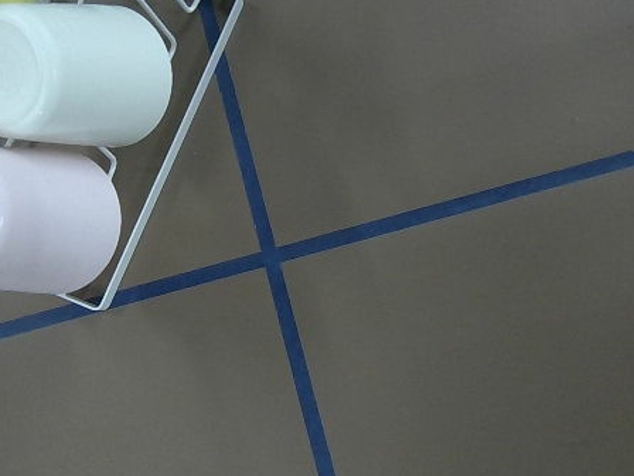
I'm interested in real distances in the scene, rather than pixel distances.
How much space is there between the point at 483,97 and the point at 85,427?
327 mm

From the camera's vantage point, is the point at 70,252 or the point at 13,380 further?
the point at 13,380

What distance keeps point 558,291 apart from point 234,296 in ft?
0.650

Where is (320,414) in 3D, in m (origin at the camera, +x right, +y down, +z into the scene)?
(0.002, 0.107, 0.407)

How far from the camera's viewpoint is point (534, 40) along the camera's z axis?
428mm

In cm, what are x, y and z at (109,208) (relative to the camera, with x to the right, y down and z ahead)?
(-10.5, -1.5, 32.6)

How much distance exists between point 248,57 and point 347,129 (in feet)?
0.273

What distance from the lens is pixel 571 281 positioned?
0.411 meters

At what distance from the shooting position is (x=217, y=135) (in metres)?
0.429

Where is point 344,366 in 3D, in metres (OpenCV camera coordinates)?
(0.017, 0.078, 0.410)

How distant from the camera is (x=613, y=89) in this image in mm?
423

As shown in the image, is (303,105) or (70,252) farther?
(303,105)

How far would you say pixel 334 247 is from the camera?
41.8 cm

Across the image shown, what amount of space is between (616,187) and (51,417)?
380 millimetres

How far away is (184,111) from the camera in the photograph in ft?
1.412

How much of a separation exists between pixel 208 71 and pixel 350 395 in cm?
22.8

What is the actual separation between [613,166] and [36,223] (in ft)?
1.105

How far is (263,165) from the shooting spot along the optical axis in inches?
16.76

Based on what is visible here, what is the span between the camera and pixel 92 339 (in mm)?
417

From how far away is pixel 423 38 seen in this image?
43.1 cm
